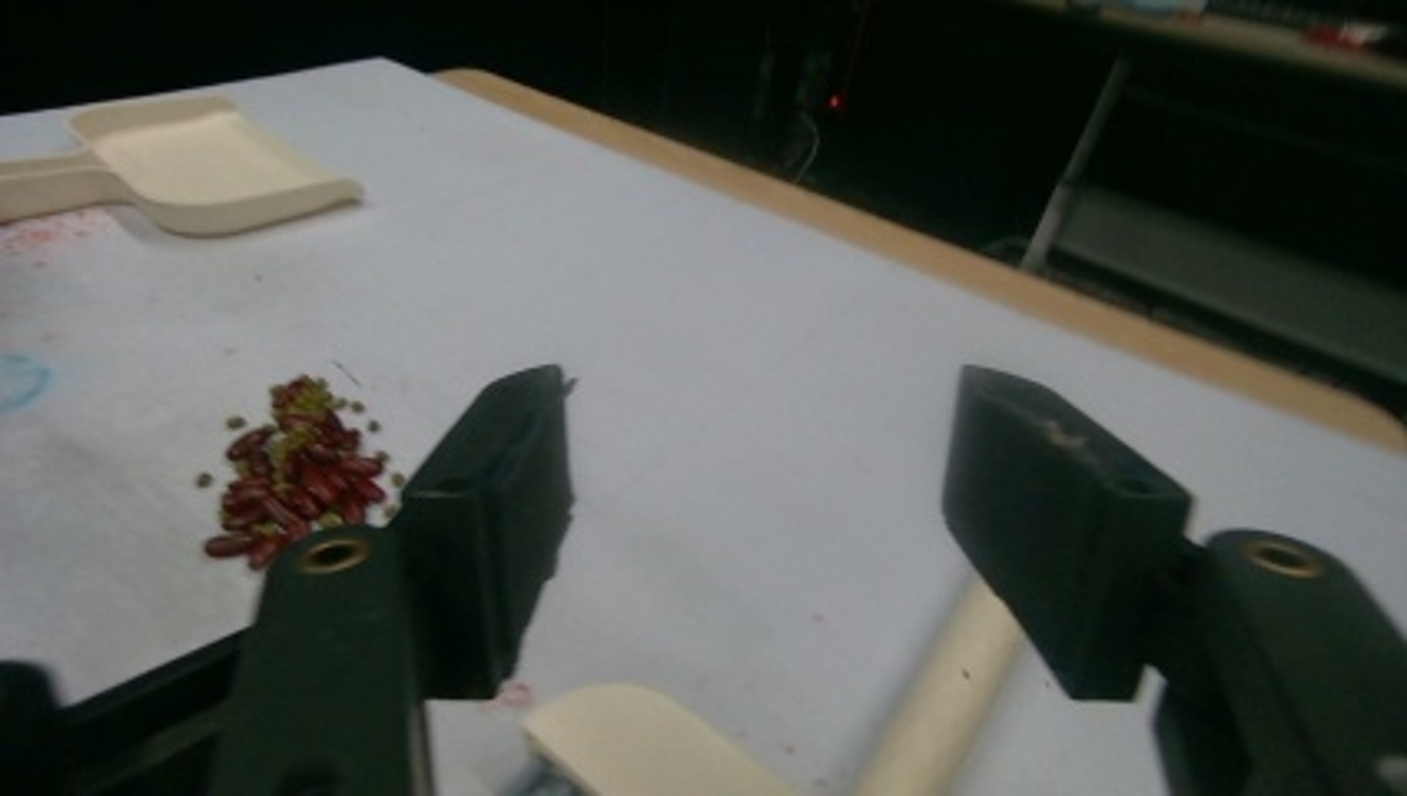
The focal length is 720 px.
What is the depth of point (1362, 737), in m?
0.049
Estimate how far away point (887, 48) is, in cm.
178.3
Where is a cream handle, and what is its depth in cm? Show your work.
Location: (950, 694)
Endpoints: (913, 684), (980, 719)
Apparent size = √((980 − 913)² + (719 − 684)²) = 76 px
True size ≈ 2.2 cm
Depth = focal length × true size / apparent size = 720 × 2.2 / 76 = 20.8 cm
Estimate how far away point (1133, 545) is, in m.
0.071
